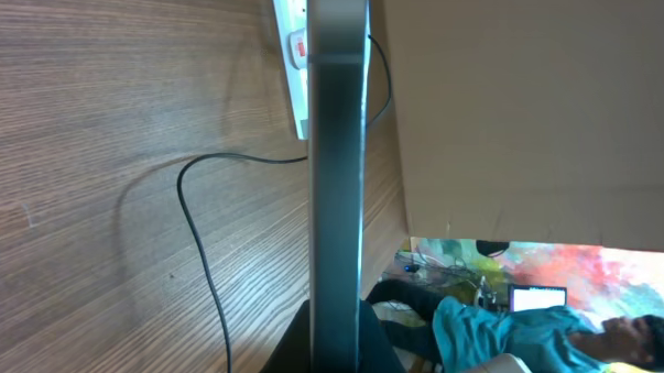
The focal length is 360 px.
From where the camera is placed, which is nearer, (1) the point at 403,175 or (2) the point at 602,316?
(1) the point at 403,175

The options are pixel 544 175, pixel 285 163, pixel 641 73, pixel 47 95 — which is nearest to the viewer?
pixel 47 95

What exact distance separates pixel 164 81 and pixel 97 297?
7.92 inches

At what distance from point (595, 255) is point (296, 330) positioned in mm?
2660

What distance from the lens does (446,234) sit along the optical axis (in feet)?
3.093

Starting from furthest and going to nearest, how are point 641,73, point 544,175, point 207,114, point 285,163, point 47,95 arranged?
point 544,175, point 641,73, point 285,163, point 207,114, point 47,95

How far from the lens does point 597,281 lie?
7.109 ft

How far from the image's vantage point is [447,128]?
32.80 inches

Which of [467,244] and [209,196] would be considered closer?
[209,196]

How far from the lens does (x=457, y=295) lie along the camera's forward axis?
240.0 cm

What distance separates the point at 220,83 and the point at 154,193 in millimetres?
146

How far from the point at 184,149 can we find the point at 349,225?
0.343m

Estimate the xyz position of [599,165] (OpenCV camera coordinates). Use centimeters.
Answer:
(56.0, -4.4, 72.9)

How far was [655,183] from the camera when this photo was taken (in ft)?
2.297

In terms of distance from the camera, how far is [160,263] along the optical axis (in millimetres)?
343

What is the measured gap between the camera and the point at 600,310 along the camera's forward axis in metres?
2.201

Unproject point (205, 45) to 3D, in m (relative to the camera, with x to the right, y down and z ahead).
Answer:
(-0.135, -0.151, 0.385)

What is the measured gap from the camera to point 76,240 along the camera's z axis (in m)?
0.280

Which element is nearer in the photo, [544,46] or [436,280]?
[544,46]

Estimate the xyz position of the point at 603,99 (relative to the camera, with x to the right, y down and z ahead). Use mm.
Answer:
(531, -170, 681)

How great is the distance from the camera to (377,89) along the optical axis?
780 millimetres

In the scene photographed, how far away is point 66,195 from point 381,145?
62.4cm

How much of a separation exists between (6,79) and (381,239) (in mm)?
689
